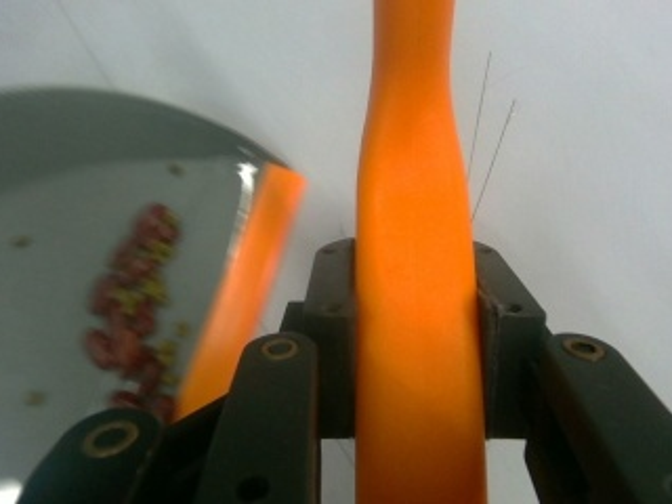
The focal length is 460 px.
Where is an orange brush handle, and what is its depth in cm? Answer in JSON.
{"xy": [421, 400], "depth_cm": 7.7}
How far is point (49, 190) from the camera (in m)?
0.190
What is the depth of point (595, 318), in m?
0.179
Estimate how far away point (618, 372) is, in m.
0.065
